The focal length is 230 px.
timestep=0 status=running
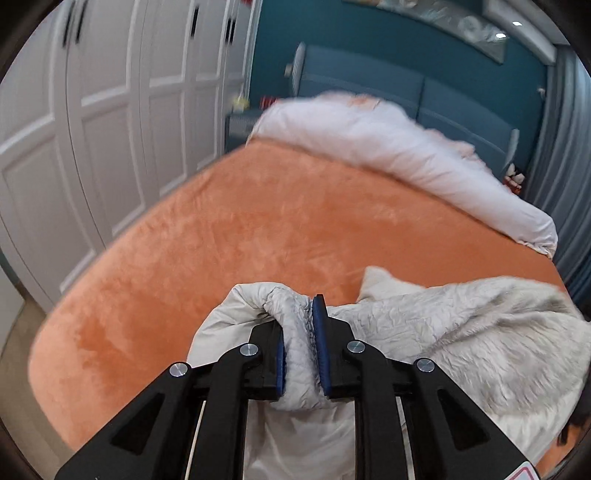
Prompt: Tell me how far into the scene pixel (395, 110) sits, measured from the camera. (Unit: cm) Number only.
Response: 107.4

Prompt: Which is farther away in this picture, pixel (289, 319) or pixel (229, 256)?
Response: pixel (229, 256)

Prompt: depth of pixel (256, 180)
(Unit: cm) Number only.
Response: 62.8

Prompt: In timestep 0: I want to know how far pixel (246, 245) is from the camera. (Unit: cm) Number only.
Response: 42.2

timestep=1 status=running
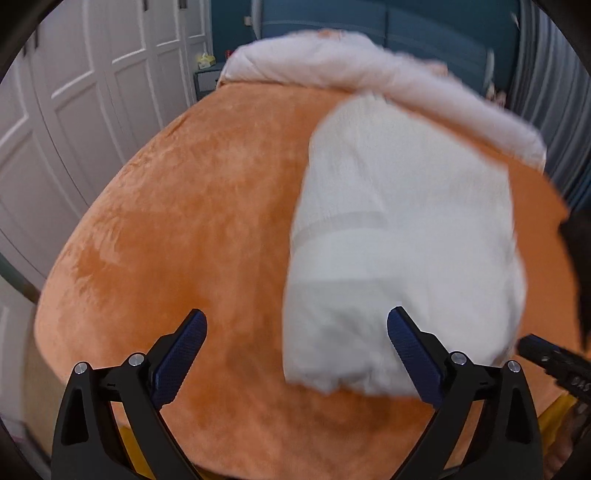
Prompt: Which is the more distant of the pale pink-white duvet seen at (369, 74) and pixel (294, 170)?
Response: pale pink-white duvet seen at (369, 74)

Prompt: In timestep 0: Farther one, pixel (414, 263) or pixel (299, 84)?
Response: pixel (299, 84)

